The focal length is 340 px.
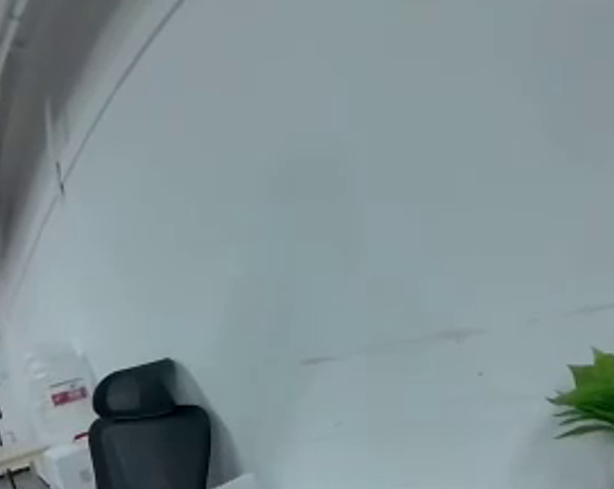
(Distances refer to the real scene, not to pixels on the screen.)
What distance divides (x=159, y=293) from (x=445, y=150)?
797 mm

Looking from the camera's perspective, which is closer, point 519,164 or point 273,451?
point 519,164

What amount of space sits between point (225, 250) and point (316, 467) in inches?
20.44

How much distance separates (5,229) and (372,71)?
3.289 meters

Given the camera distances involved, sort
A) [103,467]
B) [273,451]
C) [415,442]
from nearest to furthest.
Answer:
[415,442] < [273,451] < [103,467]

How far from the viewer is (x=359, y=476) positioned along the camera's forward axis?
539 mm

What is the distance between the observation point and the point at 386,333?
1.806 feet

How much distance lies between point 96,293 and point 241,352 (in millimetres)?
844

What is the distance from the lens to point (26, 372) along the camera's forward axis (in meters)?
1.137

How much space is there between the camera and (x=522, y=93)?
0.462m

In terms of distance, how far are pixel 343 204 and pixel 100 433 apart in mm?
991

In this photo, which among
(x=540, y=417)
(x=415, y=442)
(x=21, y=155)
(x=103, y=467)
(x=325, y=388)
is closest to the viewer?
(x=540, y=417)

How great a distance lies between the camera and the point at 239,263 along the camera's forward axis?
751 millimetres

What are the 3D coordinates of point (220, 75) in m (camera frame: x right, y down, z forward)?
(-0.192, -0.412, 0.816)

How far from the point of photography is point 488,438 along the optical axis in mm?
432

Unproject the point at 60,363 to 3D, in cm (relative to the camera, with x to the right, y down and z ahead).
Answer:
(-108.5, 46.3, 120.4)

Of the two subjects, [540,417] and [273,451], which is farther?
[273,451]

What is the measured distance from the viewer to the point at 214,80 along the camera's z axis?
0.832m

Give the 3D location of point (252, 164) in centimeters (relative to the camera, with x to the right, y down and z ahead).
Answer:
(-11.2, -17.3, 74.3)

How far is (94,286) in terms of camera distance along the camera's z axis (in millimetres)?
1225

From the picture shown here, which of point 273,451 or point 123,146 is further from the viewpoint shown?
point 123,146

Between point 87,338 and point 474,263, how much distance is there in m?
1.502

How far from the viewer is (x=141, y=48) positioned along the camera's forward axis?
1.050 m
